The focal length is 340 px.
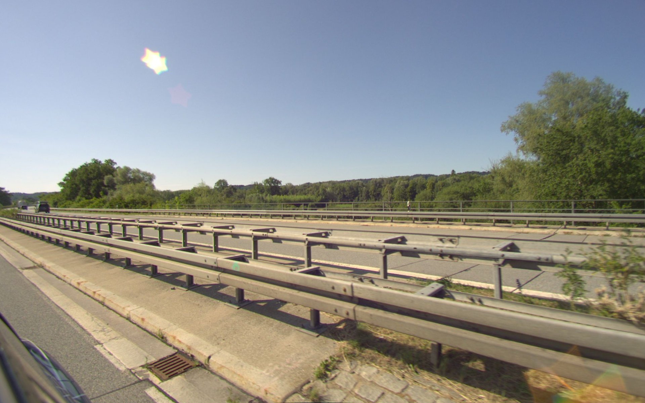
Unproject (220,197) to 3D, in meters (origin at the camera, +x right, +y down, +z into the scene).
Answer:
(-14.96, -0.47, 51.54)

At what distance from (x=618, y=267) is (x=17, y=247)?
631 inches

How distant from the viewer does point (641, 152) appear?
22507 mm

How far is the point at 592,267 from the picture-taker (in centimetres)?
315

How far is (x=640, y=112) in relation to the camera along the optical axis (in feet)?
77.6

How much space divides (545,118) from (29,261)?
3835cm

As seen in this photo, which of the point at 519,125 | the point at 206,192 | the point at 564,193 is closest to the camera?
the point at 564,193

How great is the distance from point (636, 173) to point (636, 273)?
957 inches

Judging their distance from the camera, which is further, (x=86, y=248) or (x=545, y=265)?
(x=86, y=248)

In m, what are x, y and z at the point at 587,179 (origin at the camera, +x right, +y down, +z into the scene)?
(15.04, -1.14, 18.66)

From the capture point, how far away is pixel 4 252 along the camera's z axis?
37.4ft

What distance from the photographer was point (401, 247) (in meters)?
3.94

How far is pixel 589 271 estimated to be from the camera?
2.66 metres

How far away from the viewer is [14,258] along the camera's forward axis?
32.6 ft

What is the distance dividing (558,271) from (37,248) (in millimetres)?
14157

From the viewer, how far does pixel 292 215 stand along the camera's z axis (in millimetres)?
23922

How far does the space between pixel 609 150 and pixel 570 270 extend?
21.3m

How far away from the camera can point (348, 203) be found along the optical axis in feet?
71.7

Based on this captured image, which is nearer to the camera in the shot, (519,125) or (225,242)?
(225,242)

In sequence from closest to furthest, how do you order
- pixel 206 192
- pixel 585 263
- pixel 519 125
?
pixel 585 263
pixel 519 125
pixel 206 192

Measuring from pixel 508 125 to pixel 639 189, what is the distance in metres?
19.5

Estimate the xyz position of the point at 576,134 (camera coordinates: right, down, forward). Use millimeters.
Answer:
(15466, -3827, 19979)

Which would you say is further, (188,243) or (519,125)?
(519,125)
